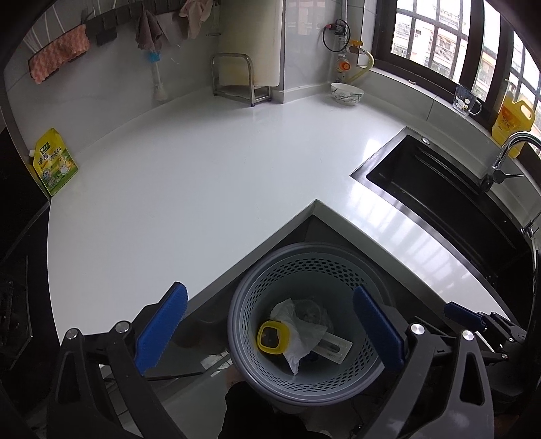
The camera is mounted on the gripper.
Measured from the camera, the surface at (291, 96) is 22.2 inches away.
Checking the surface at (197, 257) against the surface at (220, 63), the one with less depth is the surface at (197, 257).
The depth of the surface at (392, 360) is 2.4 inches.
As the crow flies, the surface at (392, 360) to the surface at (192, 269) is 9.3 inches.
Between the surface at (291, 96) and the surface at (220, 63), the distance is 10.7 inches.
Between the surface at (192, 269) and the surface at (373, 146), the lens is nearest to the surface at (192, 269).
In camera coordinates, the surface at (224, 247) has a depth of 10.5 inches.
